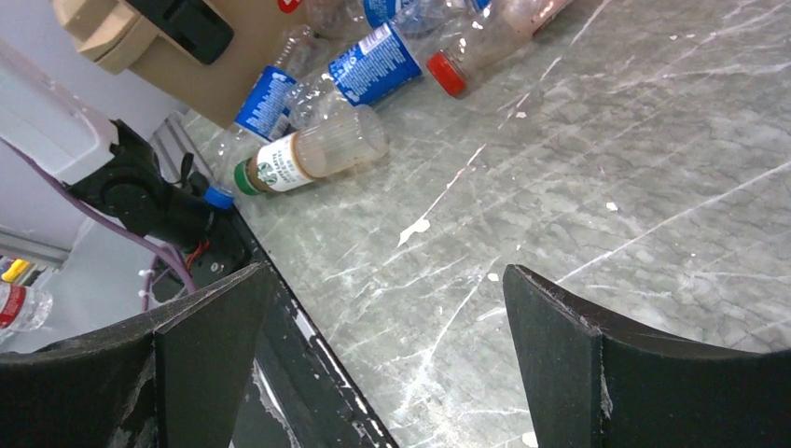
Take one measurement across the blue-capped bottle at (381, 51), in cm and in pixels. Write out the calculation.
Real size ≈ 5.5 cm
Opposite edges: (369, 34), (404, 83)
Size in pixels = √((404 − 369)² + (83 − 34)²) = 60 px
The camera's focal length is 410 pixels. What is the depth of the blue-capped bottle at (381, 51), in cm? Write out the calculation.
Distance = focal length × real size ÷ size in pixels = 410 × 5.5 ÷ 60 = 37.6 cm
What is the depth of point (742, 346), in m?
0.215
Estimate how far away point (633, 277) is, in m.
0.253
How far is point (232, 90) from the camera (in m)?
0.495
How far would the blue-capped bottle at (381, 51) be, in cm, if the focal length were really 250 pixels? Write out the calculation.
Distance = focal length × real size ÷ size in pixels = 250 × 5.5 ÷ 60 = 22.9 cm
